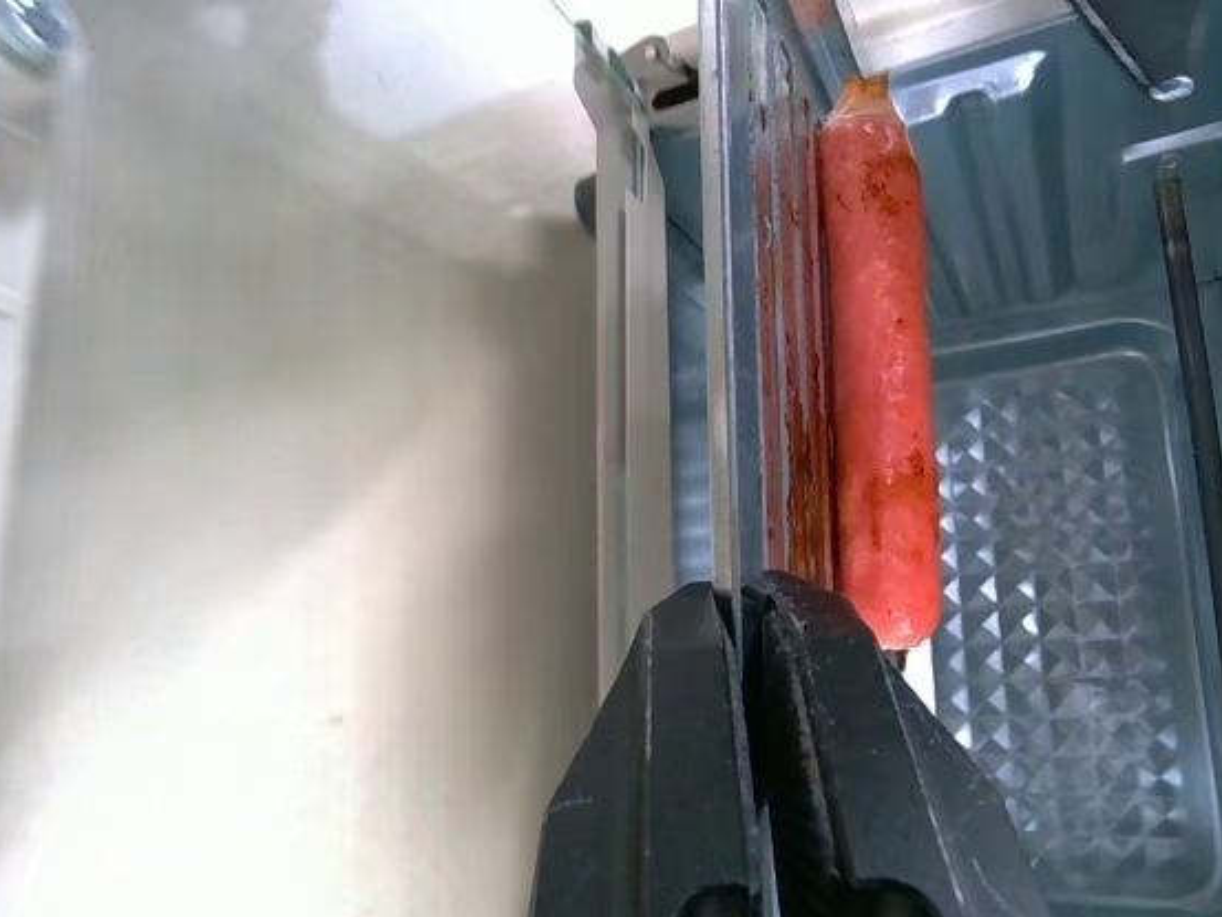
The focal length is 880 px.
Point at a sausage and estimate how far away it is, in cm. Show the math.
Location: (878, 376)
Opposite edges: (831, 365), (928, 361)
Span in pixels = √((928 − 831)² + (365 − 361)²) = 97 px
Real span ≈ 1.6 cm
Distance from the camera = focal length × real span ÷ span in pixels = 880 × 1.6 ÷ 97 = 14.5 cm
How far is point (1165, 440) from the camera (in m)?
0.285
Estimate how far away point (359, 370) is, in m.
0.189
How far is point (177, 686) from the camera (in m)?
0.139
